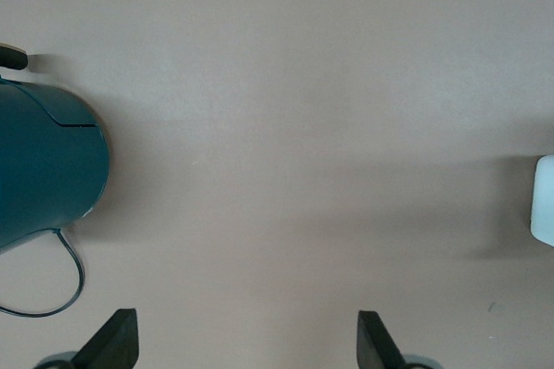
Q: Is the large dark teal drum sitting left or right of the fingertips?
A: Left
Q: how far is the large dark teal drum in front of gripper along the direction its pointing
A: 0.262 metres
